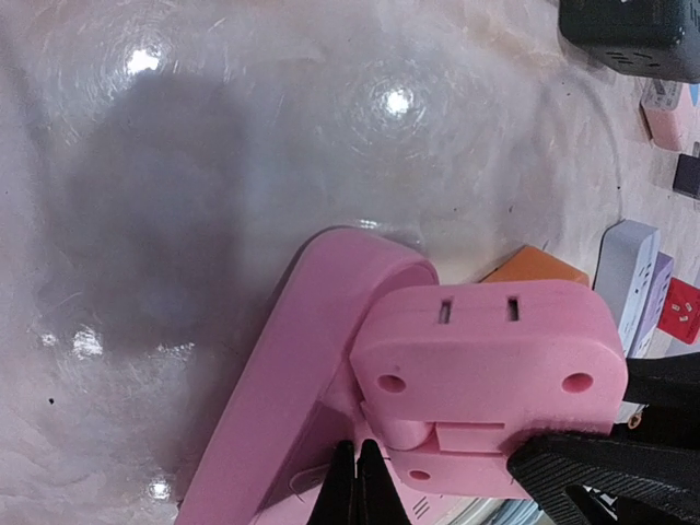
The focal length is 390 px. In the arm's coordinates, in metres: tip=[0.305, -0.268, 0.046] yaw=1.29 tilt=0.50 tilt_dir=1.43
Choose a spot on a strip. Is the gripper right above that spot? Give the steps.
Strip: at (284, 416)
Spot straight below the gripper: (299, 375)
Error right in the picture ≈ -0.015 m
Error up in the picture ≈ 0.017 m (measured parallel to the ground, though from here the point appears below the landing spot)
Picture right, in the arm's axes = (cos(yaw), sin(yaw)) = (cos(1.29), sin(1.29)) = (0.277, 0.961)
Picture up, in the arm's axes = (-sin(yaw), cos(yaw)) = (-0.961, 0.277)
Move = error right × picture right + error up × picture up = -0.015 × (0.277, 0.961) + 0.017 × (-0.961, 0.277) = (-0.020, -0.010) m
Target = tip + move = (0.305, -0.268) + (-0.020, -0.010) = (0.285, -0.278) m
Length of the move = √((-0.020)² + (-0.010)²) = 0.022 m
Lined up (within 0.02 m)? 0.022 ≥ 0.02, so no
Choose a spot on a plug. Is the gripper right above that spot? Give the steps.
Plug: at (481, 366)
Spot straight below the gripper: (299, 375)
Error right in the picture ≈ 0.016 m
Error up in the picture ≈ 0.038 m
Picture right, in the arm's axes = (cos(yaw), sin(yaw)) = (cos(1.29), sin(1.29)) = (0.277, 0.961)
Picture up, in the arm's axes = (-sin(yaw), cos(yaw)) = (-0.961, 0.277)
Move = error right × picture right + error up × picture up = 0.016 × (0.277, 0.961) + 0.038 × (-0.961, 0.277) = (-0.032, 0.026) m
Target = tip + move = (0.305, -0.268) + (-0.032, 0.026) = (0.273, -0.242) m
Length of the move = √((-0.032)² + 0.026²) = 0.041 m
Lined up (within 0.02 m)? 0.041 ≥ 0.02, so no
